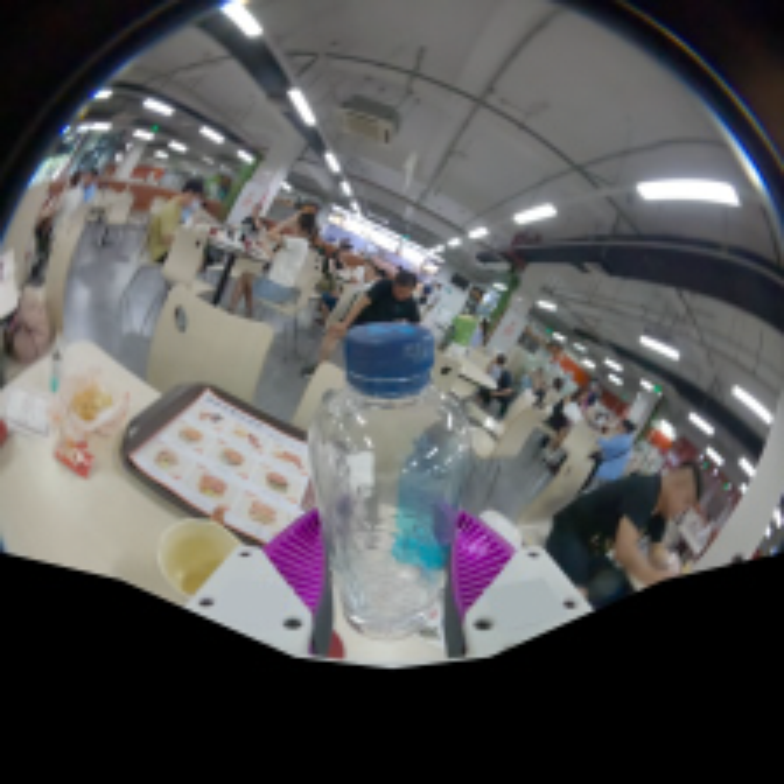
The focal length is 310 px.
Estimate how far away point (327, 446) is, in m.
0.089
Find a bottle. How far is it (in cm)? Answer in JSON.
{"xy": [390, 456], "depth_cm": 8.5}
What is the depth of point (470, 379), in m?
2.155
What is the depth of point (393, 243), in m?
7.002
